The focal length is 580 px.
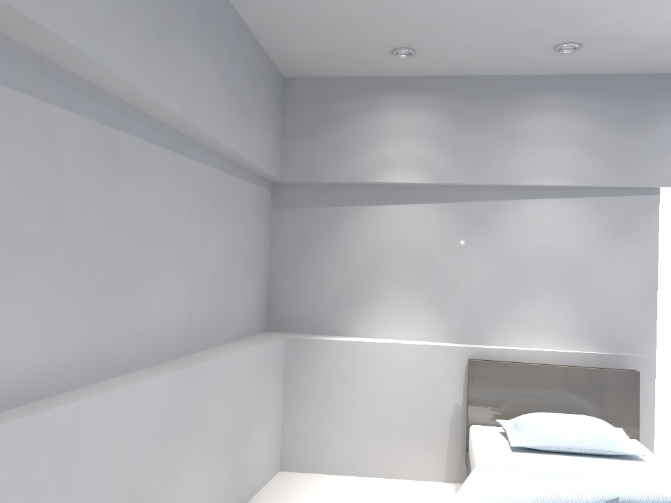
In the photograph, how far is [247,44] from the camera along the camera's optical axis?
3.35 m

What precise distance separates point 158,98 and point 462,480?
303 centimetres

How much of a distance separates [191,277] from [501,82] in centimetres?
248

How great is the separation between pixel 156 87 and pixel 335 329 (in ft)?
7.72

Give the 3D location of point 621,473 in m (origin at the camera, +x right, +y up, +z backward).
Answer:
(1.41, -1.09, -2.86)

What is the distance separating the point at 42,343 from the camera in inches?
74.3

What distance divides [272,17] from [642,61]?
230cm

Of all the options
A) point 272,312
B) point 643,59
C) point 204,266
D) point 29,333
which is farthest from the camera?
point 272,312

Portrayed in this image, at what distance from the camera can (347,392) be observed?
3906 millimetres

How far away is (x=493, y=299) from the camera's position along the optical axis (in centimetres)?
398

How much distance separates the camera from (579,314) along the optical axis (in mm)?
3870

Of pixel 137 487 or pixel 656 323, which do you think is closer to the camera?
pixel 137 487

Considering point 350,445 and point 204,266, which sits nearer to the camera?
point 204,266

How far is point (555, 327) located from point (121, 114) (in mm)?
3009

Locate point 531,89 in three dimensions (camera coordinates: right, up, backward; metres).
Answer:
(1.33, 1.10, -3.94)

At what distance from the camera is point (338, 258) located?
4188 mm

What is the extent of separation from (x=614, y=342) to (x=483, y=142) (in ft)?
5.18

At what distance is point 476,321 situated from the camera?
13.1ft

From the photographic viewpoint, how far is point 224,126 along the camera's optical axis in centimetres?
303

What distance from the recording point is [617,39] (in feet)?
10.9

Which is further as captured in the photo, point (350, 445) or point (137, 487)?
point (350, 445)

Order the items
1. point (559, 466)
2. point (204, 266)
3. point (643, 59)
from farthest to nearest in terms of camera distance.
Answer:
point (643, 59) → point (204, 266) → point (559, 466)

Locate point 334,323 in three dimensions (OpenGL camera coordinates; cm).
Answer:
(-1, -52, -417)
